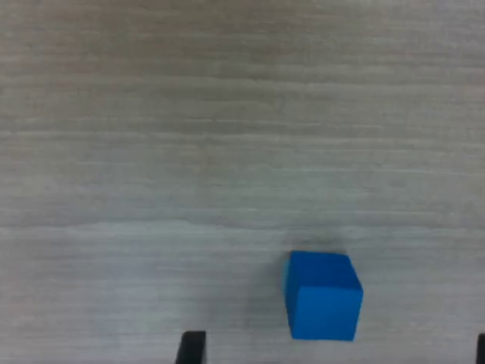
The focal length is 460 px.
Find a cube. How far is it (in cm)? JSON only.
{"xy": [323, 292], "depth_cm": 17.7}
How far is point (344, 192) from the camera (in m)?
0.19
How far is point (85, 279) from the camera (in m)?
0.20
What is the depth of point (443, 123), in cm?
17.7
